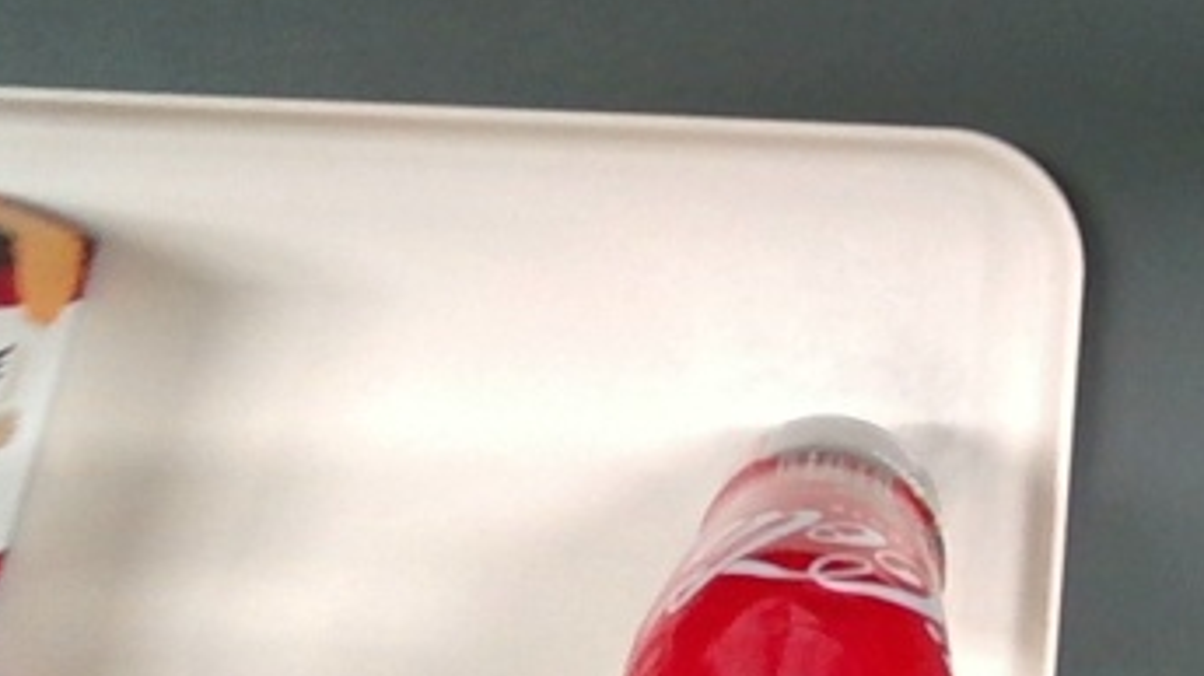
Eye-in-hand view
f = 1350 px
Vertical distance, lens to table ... 0.35 m
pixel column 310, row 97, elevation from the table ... 0.00 m
